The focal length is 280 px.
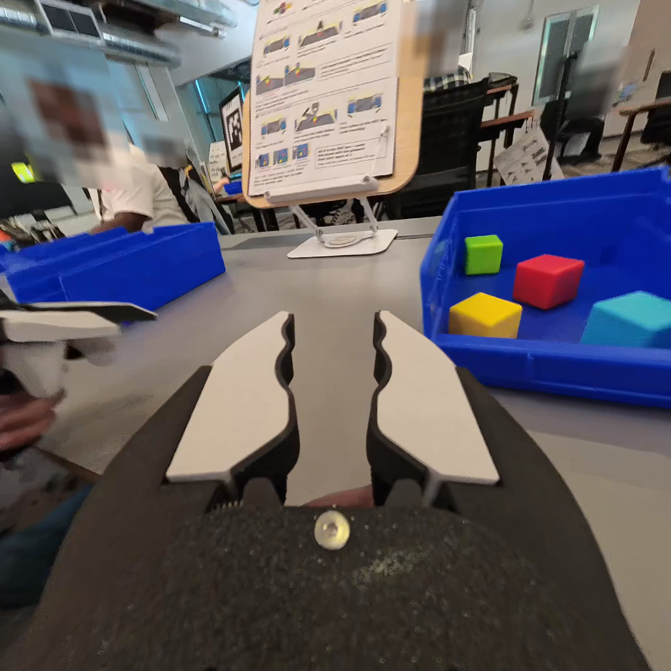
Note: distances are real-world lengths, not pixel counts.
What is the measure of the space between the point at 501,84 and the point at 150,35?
5.32 m

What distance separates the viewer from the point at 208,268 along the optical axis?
0.58 m

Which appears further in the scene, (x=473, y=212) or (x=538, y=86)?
(x=538, y=86)

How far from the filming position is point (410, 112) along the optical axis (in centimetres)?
44.0

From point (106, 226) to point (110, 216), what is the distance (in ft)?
0.18

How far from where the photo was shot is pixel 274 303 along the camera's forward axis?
435 mm

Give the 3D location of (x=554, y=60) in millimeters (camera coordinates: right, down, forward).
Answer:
(1014, -1270, 1302)

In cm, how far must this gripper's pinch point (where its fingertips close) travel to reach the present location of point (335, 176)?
43.2

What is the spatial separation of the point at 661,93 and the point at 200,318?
17.348 ft

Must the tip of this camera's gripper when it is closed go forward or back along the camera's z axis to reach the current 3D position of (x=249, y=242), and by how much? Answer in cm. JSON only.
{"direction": "forward", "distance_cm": 70.3}

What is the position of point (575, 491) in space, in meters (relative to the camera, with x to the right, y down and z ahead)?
(0.131, 0.085, 0.154)

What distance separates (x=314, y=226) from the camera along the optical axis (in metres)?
0.66

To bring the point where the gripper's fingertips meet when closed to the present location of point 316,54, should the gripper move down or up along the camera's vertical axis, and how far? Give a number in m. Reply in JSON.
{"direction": "up", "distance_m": 0.480}

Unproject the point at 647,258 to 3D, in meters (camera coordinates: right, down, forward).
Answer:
(0.332, -0.082, 0.300)

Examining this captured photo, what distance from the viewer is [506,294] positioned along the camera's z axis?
0.33 meters

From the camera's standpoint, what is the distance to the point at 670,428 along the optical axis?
0.566 ft

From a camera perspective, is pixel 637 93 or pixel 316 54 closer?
pixel 316 54

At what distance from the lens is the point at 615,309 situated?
20.7 cm

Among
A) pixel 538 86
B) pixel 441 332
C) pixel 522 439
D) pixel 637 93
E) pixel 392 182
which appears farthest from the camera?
pixel 637 93

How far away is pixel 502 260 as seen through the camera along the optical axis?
40.2cm

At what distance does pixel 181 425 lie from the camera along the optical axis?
0.07 metres

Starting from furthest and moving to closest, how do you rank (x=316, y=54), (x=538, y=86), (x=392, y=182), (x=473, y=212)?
(x=538, y=86) > (x=316, y=54) > (x=392, y=182) > (x=473, y=212)

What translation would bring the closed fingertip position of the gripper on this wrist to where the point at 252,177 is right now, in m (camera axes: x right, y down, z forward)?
(-0.163, -0.300, 0.408)

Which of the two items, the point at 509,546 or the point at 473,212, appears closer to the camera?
the point at 509,546

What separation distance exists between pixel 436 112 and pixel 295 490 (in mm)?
1891

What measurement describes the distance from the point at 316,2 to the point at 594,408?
28.93 inches

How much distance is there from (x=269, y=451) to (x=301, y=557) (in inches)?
0.98
